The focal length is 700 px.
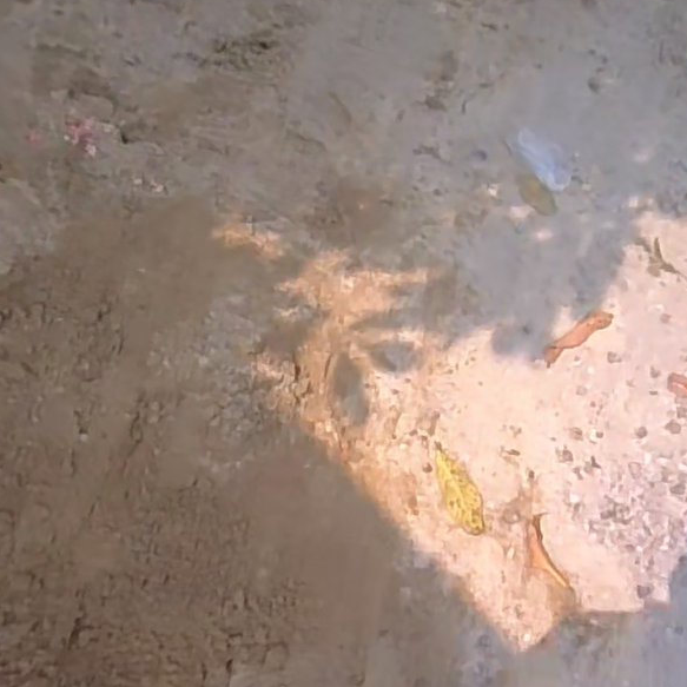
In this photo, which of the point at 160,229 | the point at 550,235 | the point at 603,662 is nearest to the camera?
the point at 603,662

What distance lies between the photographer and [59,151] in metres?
1.502

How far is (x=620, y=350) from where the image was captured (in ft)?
5.173

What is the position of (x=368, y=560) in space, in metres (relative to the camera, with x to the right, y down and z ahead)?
(0.055, 0.425, 1.389)

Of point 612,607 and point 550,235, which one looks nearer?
point 612,607

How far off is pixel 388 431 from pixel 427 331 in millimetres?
250

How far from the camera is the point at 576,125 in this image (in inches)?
72.35

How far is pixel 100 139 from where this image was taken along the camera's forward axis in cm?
152.9

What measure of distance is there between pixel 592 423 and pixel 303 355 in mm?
653

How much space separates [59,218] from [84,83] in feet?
1.140

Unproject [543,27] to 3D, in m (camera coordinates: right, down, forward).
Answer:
(0.599, -0.937, 2.006)

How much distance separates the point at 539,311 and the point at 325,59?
83.7 cm

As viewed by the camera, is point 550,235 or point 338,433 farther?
point 550,235

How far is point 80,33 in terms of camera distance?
1.657m

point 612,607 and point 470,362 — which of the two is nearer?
point 612,607

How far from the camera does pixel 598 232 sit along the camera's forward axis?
1697 mm

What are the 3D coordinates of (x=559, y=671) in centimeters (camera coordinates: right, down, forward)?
(41.0, 61.5, 129.9)

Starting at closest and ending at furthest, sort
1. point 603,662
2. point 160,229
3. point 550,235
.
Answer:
point 603,662
point 160,229
point 550,235

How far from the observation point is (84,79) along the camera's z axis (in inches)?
62.68

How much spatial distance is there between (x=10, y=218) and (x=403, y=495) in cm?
94.5

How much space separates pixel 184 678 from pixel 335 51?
145.6cm

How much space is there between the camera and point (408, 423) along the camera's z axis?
149.5 cm

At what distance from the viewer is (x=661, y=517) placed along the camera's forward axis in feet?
4.603
